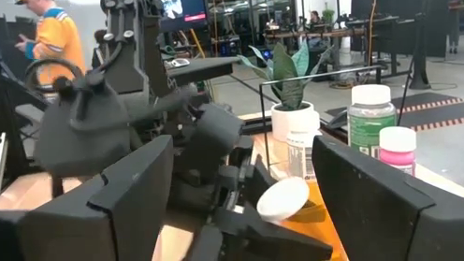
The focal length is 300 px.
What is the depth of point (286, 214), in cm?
22.1
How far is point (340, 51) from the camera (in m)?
4.267
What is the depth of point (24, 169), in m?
0.702
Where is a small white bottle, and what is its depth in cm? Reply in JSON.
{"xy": [304, 133], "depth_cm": 40.6}
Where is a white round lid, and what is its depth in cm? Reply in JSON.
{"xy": [282, 199], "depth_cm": 23.4}
